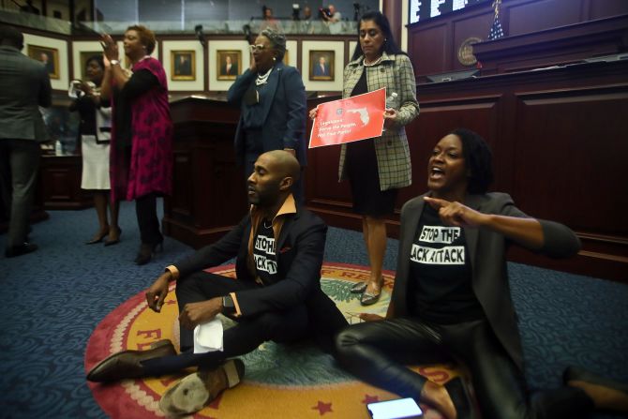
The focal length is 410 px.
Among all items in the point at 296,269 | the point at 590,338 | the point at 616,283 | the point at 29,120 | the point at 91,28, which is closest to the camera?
the point at 296,269

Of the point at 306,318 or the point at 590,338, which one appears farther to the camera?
the point at 590,338

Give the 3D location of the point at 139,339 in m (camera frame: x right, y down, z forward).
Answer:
(-0.75, 0.56, 1.79)

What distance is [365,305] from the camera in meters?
2.20

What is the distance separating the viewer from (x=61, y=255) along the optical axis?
3.26 metres

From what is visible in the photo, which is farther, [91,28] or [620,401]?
[91,28]

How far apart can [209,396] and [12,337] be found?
1.10 metres

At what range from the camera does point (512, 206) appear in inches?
53.8

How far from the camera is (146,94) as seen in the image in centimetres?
289

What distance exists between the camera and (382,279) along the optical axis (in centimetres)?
238

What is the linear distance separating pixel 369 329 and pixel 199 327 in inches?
23.0

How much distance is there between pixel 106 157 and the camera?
366cm

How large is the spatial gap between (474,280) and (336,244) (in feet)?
7.55

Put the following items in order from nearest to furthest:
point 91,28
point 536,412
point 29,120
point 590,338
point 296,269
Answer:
point 536,412
point 296,269
point 590,338
point 29,120
point 91,28

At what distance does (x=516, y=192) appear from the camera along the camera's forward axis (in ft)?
10.1

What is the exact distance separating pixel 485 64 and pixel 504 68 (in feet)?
0.80

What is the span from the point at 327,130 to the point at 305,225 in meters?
0.77

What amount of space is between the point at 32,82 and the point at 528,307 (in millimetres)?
3735

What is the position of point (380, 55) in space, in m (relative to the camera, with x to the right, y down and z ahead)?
(0.35, -0.82, 2.21)

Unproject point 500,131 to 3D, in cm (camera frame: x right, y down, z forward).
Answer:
(141, -59, 312)

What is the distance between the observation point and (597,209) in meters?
2.74

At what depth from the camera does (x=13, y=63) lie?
3064mm
